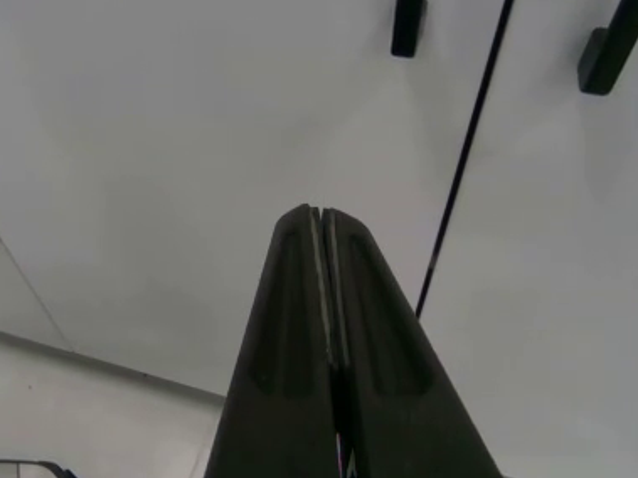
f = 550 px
**Say the depth of point (111, 132). Report lengths in inches.**
13.9 inches

**Estimate the depth separation of point (73, 143) relative to point (608, 17). Report lengths in inches.**
5.4 inches

**What distance is point (179, 211) from the camera at (inches)?**
15.9 inches

**Calculate the distance from point (179, 211) to point (608, 17). Report lengths in inches.**
11.3 inches

**Give the depth of point (36, 34) relative to the camera. Report lengths in inches.**
11.9 inches

**Straight-line distance, point (111, 132) to point (529, 307) (inches)?**
12.2 inches

**Distance between point (36, 34) and point (73, 143) please
Report lengths in inches.**
3.4 inches

